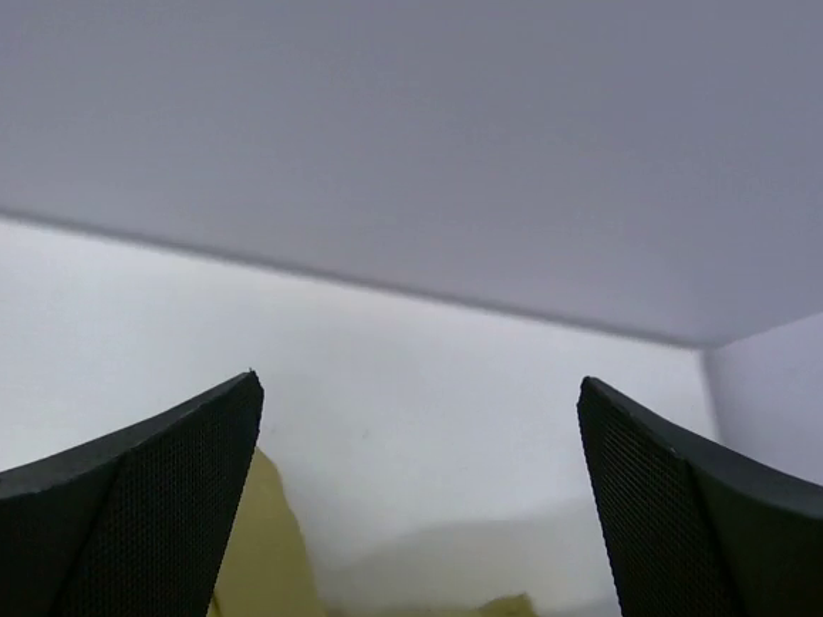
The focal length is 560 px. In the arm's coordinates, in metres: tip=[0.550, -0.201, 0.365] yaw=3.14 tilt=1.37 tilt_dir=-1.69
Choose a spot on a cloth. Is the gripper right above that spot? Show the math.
Cloth: pixel (266, 613)
Going straight down, the gripper lands at: (202, 513)
Gap right in the image ≈ 0.050 m
Gap up in the image ≈ -0.066 m
Image right, in the arm's axes = (cos(yaw), sin(yaw)) = (cos(3.14), sin(3.14)) = (-1.000, 0.002)
Image up, in the arm's axes = (-sin(yaw), cos(yaw)) = (-0.002, -1.000)
Move = gap right · image right + gap up · image up = 0.050 · (-1.000, 0.002) + (-0.066) · (-0.002, -1.000) = (-0.050, 0.066) m
New position = tip + move = (0.550, -0.201) + (-0.050, 0.066) = (0.500, -0.135) m
Length of the move = √((-0.050)² + 0.066²) = 0.083 m
Lined up (within 0.02 m)? 0.083 ≥ 0.02, so no
